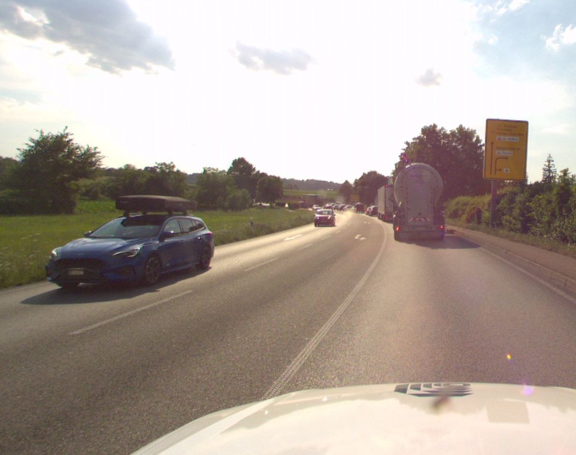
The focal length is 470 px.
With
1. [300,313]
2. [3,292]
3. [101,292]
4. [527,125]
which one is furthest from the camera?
[527,125]

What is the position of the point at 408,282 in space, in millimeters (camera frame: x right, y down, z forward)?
(2542, 1172, 9610)

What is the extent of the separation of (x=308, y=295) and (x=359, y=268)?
3901 millimetres

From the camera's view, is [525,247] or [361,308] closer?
[361,308]

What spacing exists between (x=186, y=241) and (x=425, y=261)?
635 centimetres

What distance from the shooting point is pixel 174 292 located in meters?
9.83

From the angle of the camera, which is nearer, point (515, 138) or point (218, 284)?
point (218, 284)

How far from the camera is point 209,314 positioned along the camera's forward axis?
7698 mm

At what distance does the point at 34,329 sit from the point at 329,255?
9.87 m

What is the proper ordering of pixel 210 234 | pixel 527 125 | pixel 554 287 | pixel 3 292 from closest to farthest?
pixel 554 287
pixel 3 292
pixel 210 234
pixel 527 125

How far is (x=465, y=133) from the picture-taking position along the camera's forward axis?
179 feet

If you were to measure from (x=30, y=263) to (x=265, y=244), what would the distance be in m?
9.51

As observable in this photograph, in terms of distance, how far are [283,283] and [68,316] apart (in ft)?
12.6

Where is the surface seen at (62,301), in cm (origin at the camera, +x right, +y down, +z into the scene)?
(-364, 123, 960)

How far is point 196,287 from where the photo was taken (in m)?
10.4

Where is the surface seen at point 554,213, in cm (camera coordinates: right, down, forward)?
(1048, -50, 1649)

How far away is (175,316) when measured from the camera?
7.63m

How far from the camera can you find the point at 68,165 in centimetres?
5810

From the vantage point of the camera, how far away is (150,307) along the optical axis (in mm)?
8513

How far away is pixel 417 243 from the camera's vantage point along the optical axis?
20.1 meters

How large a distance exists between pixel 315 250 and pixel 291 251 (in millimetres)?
948

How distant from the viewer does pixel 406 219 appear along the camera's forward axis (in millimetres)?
21478
